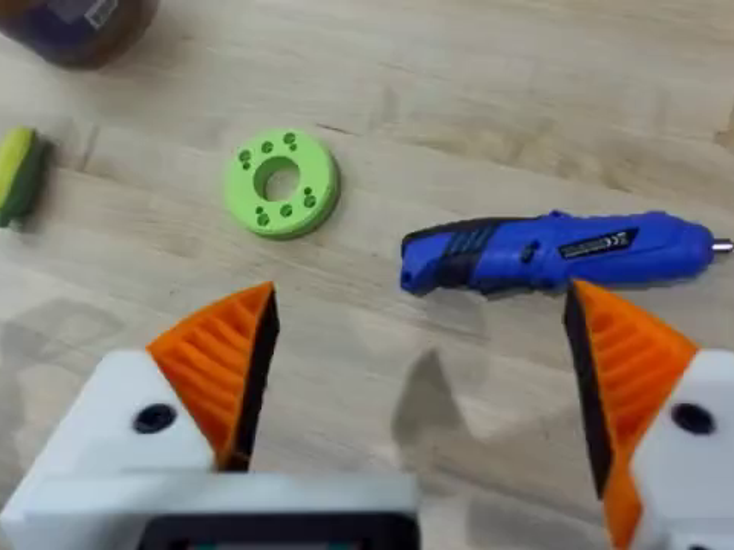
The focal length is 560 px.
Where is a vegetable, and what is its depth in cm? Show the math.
Location: (12, 174)
Endpoints: (1, 227), (30, 129)
Size in the image = √((30 - 1)² + (227 - 129)²) = 102 px
Actual size ≈ 8.8 cm
Depth = focal length × actual size / size in the image = 560 × 8.8 / 102 = 48.3 cm
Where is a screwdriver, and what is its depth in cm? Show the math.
Location: (555, 251)
Endpoints: (403, 259), (728, 241)
Size in the image = √((728 - 403)² + (259 - 241)²) = 325 px
Actual size ≈ 21.6 cm
Depth = focal length × actual size / size in the image = 560 × 21.6 / 325 = 37.2 cm
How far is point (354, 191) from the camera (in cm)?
44.1
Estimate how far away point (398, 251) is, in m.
0.422
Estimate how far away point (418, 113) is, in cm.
44.9
